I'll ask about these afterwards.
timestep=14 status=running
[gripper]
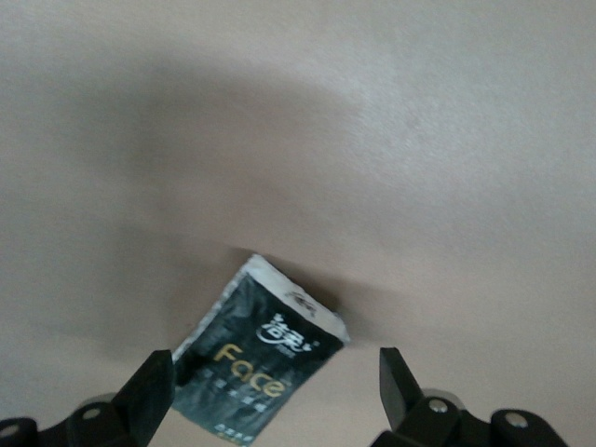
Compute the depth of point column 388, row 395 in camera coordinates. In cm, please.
13.1 cm

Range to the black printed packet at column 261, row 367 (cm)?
14.7 cm

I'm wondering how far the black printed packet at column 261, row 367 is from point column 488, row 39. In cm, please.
15.5 cm

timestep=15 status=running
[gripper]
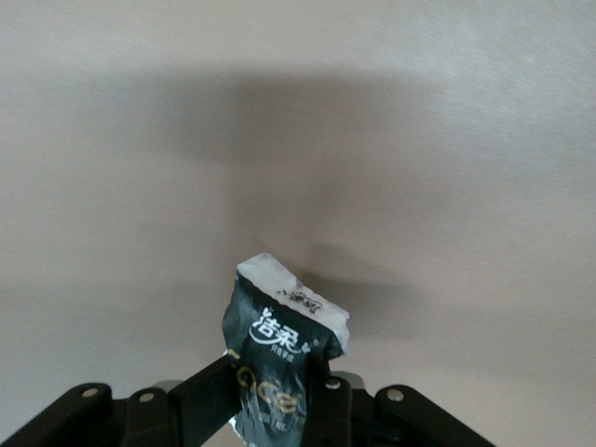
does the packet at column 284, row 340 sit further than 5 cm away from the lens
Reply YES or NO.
YES

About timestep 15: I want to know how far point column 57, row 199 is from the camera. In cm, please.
18.5 cm

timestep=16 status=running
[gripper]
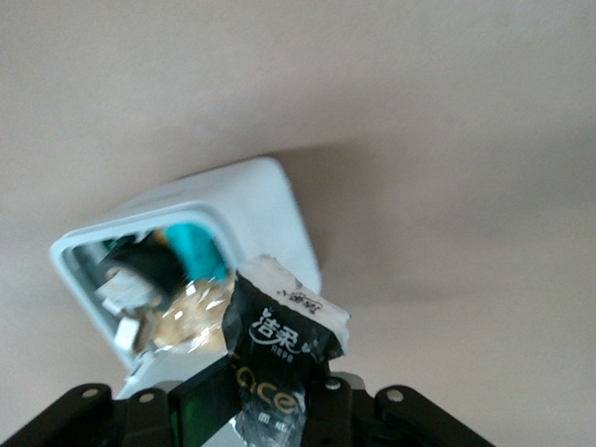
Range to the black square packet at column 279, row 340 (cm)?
12.8 cm

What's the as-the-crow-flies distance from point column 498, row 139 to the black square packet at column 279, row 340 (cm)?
21.7 cm

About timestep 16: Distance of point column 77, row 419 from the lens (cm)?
9.7 cm

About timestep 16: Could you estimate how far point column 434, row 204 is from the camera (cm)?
28.7 cm

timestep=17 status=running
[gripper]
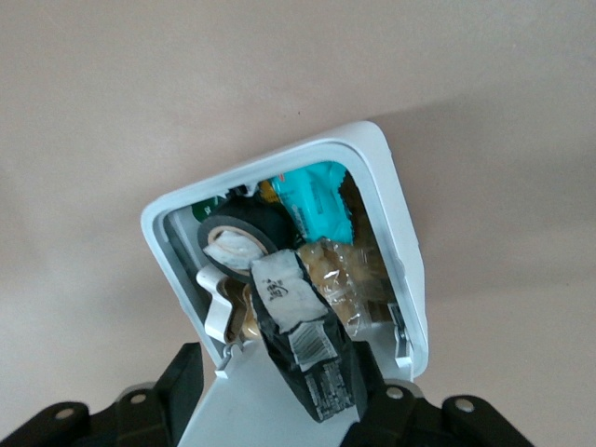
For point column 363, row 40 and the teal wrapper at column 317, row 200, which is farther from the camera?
point column 363, row 40

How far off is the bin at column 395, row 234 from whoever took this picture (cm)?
18.7 cm

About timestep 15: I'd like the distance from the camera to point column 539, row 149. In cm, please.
13.7 cm

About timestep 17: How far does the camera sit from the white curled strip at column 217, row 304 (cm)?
23.7 cm

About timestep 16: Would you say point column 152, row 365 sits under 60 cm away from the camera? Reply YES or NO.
YES

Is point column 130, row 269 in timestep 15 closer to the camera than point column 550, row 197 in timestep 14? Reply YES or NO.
NO

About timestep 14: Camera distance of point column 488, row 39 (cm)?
13.4 cm

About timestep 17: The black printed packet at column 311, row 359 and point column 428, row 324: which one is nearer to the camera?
the black printed packet at column 311, row 359

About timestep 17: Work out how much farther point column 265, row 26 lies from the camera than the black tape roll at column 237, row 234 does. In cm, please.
7.0 cm

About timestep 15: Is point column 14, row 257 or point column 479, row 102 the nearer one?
point column 479, row 102

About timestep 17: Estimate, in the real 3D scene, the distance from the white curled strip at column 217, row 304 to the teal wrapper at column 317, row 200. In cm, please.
10.1 cm

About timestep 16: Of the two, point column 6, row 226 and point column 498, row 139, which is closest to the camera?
point column 498, row 139

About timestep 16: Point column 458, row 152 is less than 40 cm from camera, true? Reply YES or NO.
YES

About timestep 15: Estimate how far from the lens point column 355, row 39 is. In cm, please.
13.6 cm

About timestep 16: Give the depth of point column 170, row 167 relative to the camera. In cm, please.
34.3 cm

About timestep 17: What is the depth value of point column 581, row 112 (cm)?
23.4 cm

